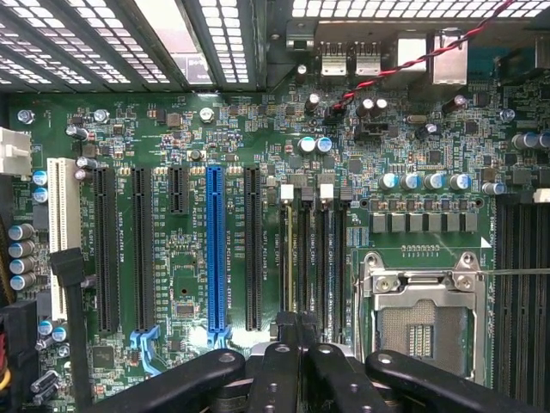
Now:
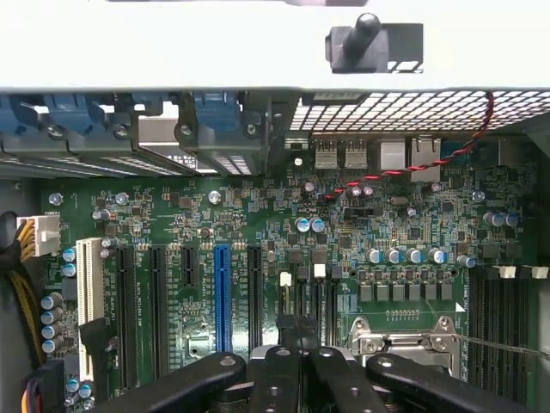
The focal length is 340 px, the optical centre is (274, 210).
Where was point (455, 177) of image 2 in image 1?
[480, 94]
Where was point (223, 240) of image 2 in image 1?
[217, 163]
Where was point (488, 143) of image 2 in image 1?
[522, 49]
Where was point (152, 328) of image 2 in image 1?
[135, 263]
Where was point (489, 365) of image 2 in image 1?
[519, 307]
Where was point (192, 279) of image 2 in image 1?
[181, 204]
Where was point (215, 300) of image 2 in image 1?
[207, 231]
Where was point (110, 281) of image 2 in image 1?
[88, 211]
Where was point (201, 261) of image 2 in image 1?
[191, 188]
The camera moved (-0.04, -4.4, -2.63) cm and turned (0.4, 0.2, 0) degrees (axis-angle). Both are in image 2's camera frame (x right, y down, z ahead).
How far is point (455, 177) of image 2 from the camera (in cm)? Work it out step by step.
Match in image 1: (480, 94)
Lens distortion: small
Without the rotation = (480, 94) rotated by (-0.4, -0.2, 0) degrees = (478, 97)
Parallax in y = 97 - 177 = -80 px
Pixels from centre = 97 - 210 = -113 px
Depth = (focal length * move down - pixels from centre * move ahead) / parallax = (340 * (-4.4) - (-113) * (-2.63)) / (-80) = (-1496 - 297.19) / (-80) = -1793.19 / (-80) = 22.4 cm
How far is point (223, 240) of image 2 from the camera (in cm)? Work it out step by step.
Match in image 1: (217, 163)
Lens distortion: small
Without the rotation = (217, 163) rotated by (-0.4, -0.2, 0) degrees = (216, 165)
Parallax in y = 165 - 240 = -75 px
Pixels from centre = 165 - 210 = -45 px
Depth = (focal length * move down - pixels from centre * move ahead) / parallax = (340 * (-4.4) - (-45) * (-2.63)) / (-75) = (-1496 - 118.35) / (-75) = -1614.35 / (-75) = 21.5 cm
